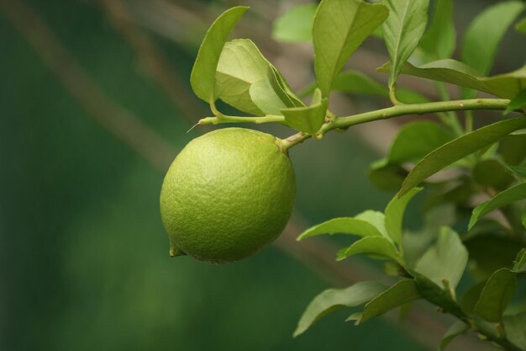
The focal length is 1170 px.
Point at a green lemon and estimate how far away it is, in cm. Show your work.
Pixel: (228, 195)
Edges: (170, 251), (278, 145)
Span in the image = √((278 - 170)² + (251 - 145)²) = 151 px
Actual span ≈ 6.9 cm
Distance = focal length × actual span / span in the image = 1170 × 6.9 / 151 = 53.5 cm
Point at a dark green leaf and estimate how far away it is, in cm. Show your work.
Pixel: (213, 53)
Edges: (197, 95), (232, 7)
Span in the image = √((232 - 197)² + (95 - 7)²) = 95 px
Actual span ≈ 4.3 cm
Distance = focal length × actual span / span in the image = 1170 × 4.3 / 95 = 53.0 cm
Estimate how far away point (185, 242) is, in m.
0.539
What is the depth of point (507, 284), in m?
0.567
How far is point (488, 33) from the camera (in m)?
0.719
